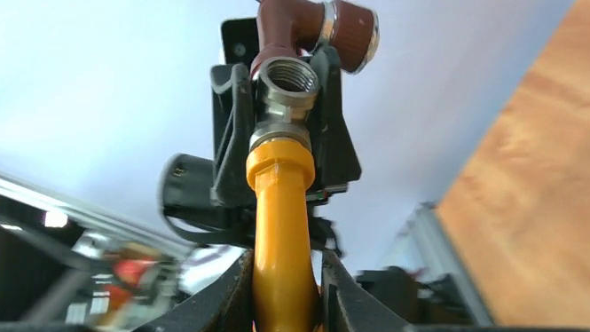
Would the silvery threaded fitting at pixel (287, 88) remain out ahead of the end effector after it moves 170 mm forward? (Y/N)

N.

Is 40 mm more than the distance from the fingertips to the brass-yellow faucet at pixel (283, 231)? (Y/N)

Y.

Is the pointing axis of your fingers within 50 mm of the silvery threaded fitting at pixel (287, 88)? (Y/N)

Y.

